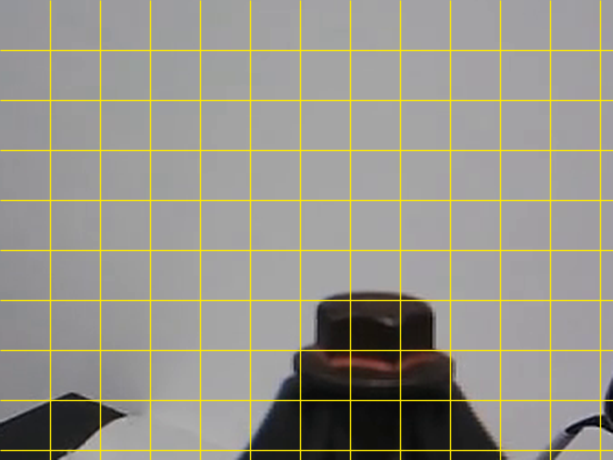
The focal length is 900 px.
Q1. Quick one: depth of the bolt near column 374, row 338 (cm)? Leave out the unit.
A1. 10.8

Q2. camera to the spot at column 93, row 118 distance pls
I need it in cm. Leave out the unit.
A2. 78.5

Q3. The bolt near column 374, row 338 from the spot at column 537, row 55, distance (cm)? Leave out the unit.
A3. 52.8

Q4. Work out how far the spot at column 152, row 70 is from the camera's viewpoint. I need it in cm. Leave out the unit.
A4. 74.7

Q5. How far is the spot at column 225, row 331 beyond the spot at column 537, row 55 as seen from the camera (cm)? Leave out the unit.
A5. 18.1

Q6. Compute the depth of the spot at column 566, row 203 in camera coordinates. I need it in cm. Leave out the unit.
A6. 61.3

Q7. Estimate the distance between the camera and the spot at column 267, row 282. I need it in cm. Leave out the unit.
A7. 74.7

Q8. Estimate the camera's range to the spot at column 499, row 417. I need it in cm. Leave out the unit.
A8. 68.0

